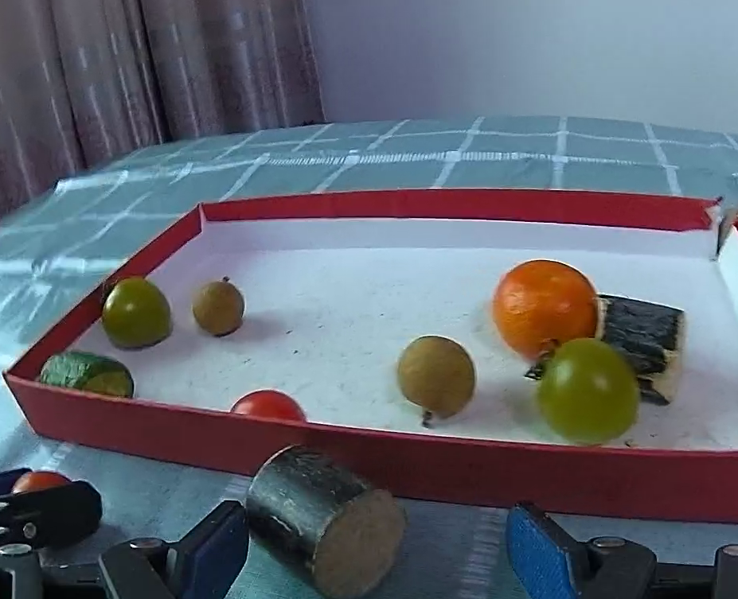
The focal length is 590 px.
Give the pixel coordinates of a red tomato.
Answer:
(270, 407)

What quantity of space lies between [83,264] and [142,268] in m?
0.130

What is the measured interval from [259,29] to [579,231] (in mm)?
1167

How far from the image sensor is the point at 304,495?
128 millimetres

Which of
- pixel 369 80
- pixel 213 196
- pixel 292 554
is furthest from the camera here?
pixel 369 80

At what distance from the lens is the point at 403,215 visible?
0.339 meters

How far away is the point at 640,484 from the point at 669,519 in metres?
0.022

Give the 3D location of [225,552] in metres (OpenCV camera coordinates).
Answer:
(-0.029, 0.049, 0.108)

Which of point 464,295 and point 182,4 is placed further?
point 182,4

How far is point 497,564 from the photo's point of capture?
15.7 centimetres

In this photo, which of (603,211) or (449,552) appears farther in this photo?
(603,211)

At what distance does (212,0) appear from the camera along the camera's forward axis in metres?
1.151

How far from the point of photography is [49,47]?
839 millimetres

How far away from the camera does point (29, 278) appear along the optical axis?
415 millimetres

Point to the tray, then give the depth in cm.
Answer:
[544,481], 16.0 cm

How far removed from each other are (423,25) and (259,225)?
974mm

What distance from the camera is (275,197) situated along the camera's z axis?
0.362 meters

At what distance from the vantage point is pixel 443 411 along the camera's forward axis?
0.210 metres

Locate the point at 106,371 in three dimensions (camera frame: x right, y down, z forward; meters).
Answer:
(-0.107, 0.027, 0.225)
